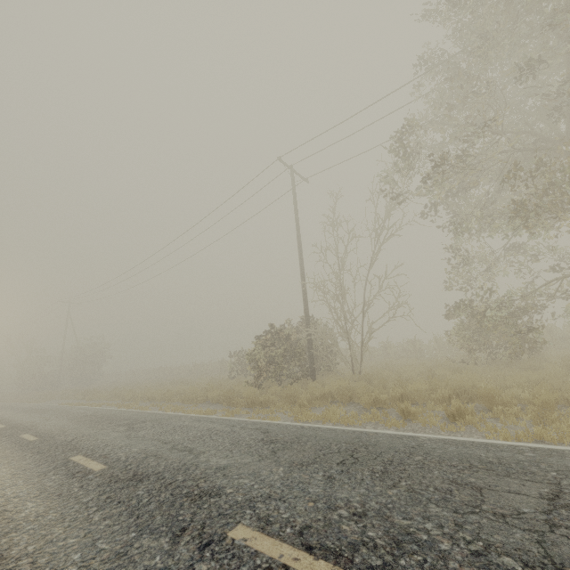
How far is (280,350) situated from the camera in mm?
13180

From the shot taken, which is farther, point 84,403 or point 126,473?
point 84,403

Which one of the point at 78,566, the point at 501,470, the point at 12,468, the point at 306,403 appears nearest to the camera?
the point at 78,566

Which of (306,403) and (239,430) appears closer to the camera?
(239,430)

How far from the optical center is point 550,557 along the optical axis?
198 centimetres

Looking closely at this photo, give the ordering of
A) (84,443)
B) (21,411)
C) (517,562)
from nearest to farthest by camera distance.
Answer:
1. (517,562)
2. (84,443)
3. (21,411)

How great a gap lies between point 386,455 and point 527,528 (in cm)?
198

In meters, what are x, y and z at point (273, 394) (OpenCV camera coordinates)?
(-0.43, 4.20, 10.98)

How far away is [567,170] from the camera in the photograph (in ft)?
22.5

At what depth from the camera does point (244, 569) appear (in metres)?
2.20

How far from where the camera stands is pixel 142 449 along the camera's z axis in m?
5.75

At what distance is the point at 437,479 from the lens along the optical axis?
128 inches

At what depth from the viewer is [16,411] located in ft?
52.3

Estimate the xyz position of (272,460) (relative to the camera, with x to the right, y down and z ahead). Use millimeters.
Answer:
(-185, 2694, 4387)

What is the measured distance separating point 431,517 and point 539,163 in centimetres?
946

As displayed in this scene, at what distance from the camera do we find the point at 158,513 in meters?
3.18

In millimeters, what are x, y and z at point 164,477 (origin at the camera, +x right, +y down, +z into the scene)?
(-1762, 2815, 4160)

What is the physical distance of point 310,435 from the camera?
5594 mm

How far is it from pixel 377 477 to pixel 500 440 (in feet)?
8.55

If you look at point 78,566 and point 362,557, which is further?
point 78,566

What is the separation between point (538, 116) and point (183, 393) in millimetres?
19555
